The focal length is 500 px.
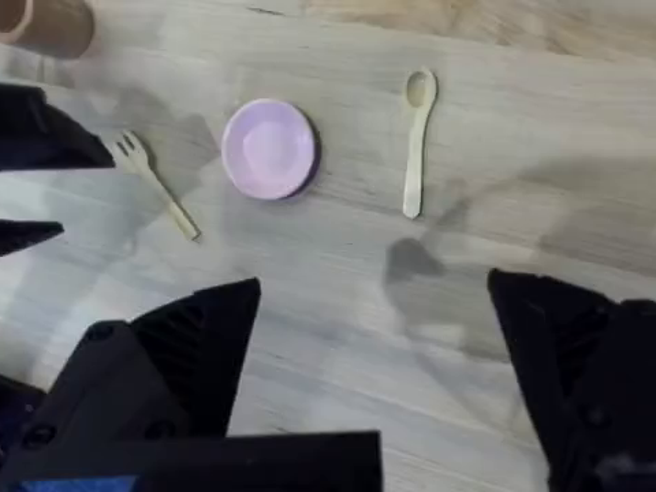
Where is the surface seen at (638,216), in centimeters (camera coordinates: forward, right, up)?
(32.6, 21.3, 2.0)

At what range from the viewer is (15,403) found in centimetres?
51.6

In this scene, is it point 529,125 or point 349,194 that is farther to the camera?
point 349,194

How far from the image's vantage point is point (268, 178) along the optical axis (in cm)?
40.7

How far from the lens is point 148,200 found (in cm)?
45.3

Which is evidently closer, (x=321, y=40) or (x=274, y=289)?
(x=321, y=40)

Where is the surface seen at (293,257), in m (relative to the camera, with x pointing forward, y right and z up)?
(0.414, -0.028, -0.009)

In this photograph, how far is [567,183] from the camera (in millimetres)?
339

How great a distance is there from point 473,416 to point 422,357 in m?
0.058

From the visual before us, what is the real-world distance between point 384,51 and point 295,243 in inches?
6.51

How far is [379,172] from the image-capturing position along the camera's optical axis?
382 millimetres

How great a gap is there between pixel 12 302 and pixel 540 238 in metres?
0.493

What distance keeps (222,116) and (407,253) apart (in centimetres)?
19.1

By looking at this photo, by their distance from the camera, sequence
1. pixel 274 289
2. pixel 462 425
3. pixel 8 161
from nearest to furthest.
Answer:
pixel 8 161 → pixel 462 425 → pixel 274 289

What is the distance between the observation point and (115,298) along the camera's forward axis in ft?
1.560

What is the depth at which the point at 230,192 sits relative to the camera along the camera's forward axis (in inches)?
16.78

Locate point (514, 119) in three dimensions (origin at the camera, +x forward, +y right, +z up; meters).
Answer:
(0.346, 0.133, 0.091)

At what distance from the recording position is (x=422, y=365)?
387 mm

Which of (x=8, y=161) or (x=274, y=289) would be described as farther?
(x=274, y=289)

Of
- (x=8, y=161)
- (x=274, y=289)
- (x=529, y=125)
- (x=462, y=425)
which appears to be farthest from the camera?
(x=274, y=289)

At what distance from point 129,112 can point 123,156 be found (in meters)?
0.038

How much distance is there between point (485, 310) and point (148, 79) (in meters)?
0.341

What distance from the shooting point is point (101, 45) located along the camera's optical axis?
1.487 feet
